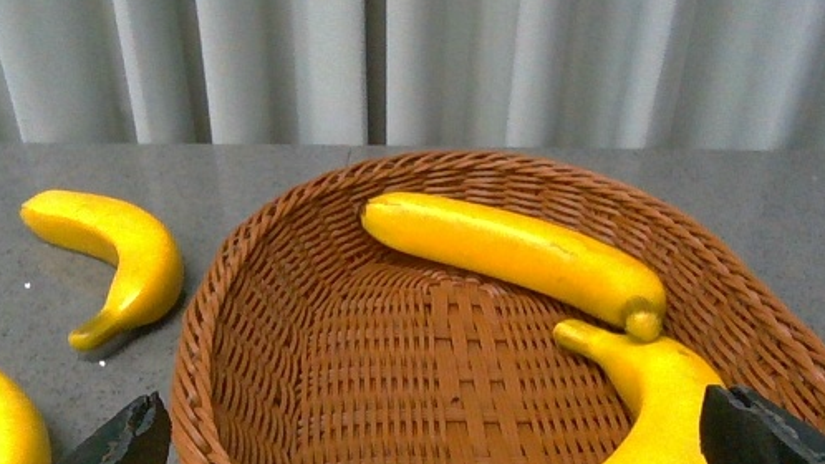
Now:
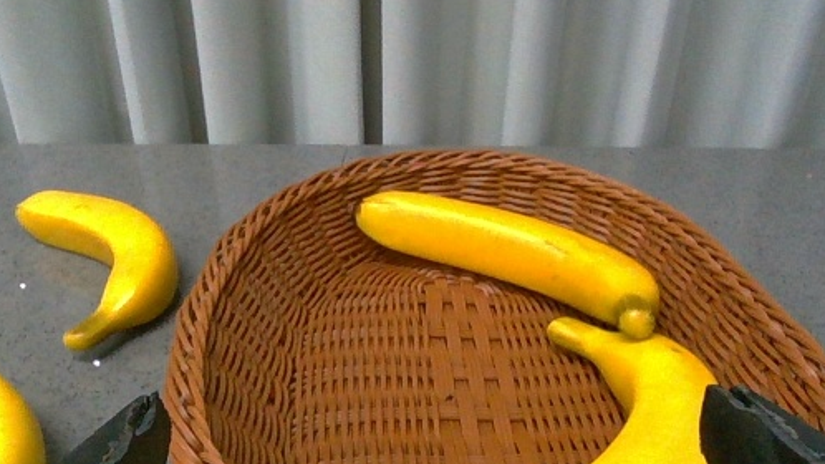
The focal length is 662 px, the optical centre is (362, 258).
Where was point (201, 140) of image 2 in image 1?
[205, 139]
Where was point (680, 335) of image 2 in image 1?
[686, 338]
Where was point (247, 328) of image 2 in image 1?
[253, 329]
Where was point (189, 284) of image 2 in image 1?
[194, 284]
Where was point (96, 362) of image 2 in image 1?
[102, 361]
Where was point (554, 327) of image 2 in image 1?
[560, 329]
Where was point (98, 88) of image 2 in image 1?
[102, 87]
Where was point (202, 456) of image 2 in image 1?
[210, 458]
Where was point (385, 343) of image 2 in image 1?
[390, 345]
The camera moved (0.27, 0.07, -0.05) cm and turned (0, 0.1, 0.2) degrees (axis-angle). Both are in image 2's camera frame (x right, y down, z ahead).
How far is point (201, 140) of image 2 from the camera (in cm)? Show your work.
Same point in image 1: (205, 139)
Lens distortion: small
Without the rotation = (205, 139) rotated by (0, -0.1, -0.2) degrees = (203, 140)
Parallax in x = 203 - 201 = 2 px, too small to triangulate
Depth by eye ≈ 68.5 cm
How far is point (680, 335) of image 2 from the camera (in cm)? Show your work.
Same point in image 1: (686, 338)
Lens distortion: small
Without the rotation = (686, 338) rotated by (0, -0.1, -0.2) degrees = (685, 337)
Parallax in x = 685 - 680 = 5 px, too small to triangulate
Depth by eye ≈ 32.4 cm
